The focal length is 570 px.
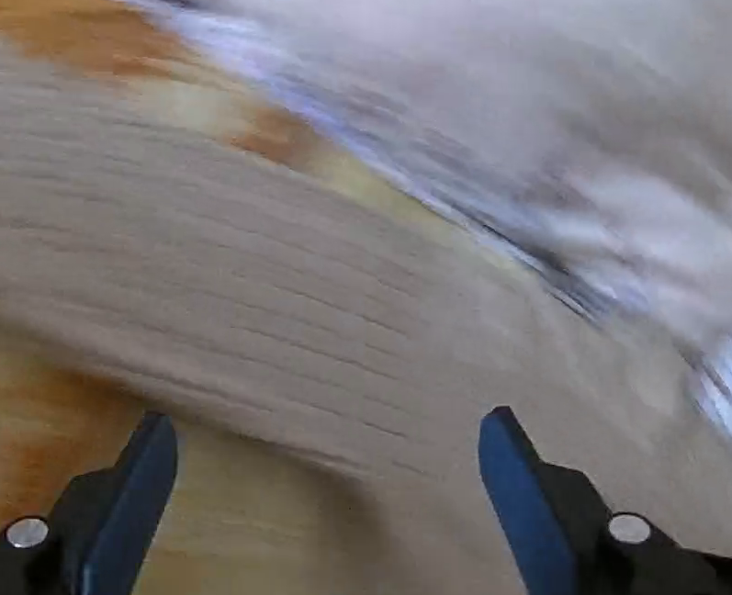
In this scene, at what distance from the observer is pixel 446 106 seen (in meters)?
0.26

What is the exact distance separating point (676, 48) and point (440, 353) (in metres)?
0.19

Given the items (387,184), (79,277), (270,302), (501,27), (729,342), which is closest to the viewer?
(79,277)

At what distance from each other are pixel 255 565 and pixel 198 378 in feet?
0.19

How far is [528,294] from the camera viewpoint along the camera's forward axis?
0.987 feet

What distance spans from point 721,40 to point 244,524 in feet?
0.97

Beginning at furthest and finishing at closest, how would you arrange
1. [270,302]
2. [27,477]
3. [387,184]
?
[387,184] → [270,302] → [27,477]

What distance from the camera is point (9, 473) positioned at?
0.376ft

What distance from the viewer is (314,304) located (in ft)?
0.68

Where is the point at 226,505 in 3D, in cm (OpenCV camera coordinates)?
(-3.8, 5.8, 14.6)

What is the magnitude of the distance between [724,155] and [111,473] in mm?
332

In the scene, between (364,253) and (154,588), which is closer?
(154,588)

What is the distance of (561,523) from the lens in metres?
0.08

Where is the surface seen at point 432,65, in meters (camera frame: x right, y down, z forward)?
(0.031, -0.105, 0.241)

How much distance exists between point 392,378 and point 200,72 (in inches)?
6.65

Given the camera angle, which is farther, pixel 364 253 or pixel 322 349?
pixel 364 253

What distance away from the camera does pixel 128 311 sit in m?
0.16

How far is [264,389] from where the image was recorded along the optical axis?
17.5 cm

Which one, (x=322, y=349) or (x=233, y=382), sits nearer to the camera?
(x=233, y=382)

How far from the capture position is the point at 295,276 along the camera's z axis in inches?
8.16

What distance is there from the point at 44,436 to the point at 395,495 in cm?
11.3

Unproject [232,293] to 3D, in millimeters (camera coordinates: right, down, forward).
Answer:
(-44, -1, 184)

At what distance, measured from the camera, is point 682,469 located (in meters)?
0.34
